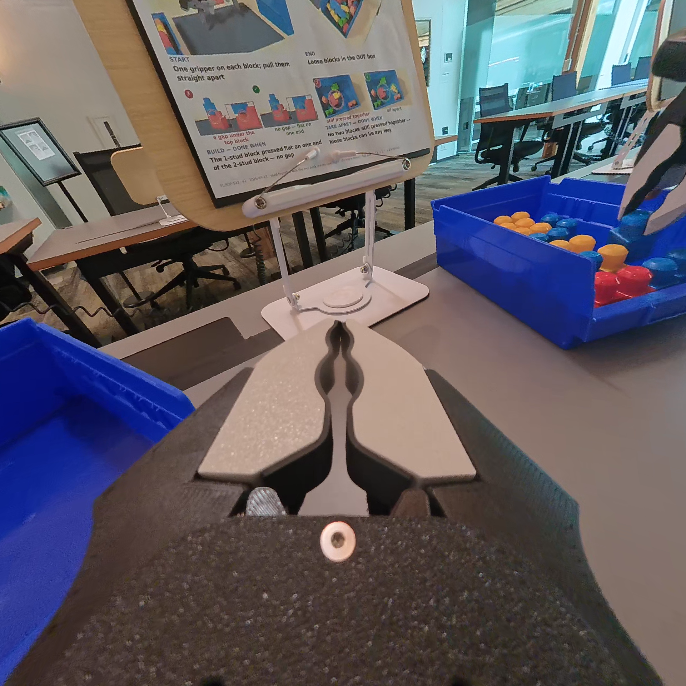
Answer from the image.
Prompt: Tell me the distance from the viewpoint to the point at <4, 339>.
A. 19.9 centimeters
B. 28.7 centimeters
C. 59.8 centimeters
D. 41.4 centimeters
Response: B.

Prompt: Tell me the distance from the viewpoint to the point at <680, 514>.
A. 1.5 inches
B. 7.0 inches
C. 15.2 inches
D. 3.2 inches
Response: B.

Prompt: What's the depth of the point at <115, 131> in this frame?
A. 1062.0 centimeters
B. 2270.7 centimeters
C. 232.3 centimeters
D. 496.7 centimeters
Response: D.

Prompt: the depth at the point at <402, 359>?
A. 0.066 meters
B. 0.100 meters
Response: B.

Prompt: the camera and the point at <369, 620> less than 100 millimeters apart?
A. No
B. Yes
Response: B.

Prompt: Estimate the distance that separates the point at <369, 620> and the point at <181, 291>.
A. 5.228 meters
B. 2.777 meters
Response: B.

